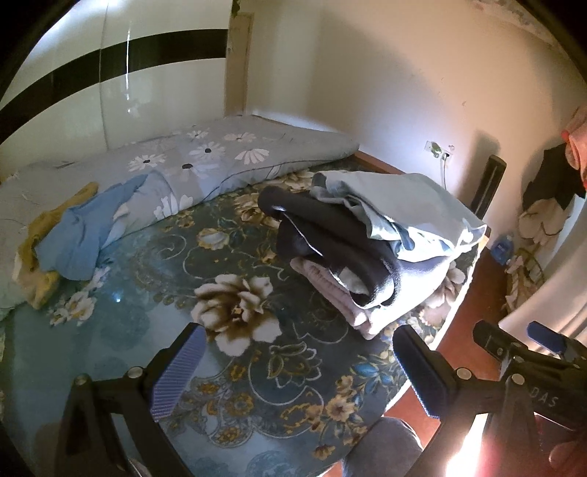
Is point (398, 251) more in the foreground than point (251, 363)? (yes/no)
Yes

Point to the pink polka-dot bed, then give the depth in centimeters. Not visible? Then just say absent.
absent

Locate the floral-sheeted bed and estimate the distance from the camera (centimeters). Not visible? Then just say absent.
(146, 264), 44.7 centimetres

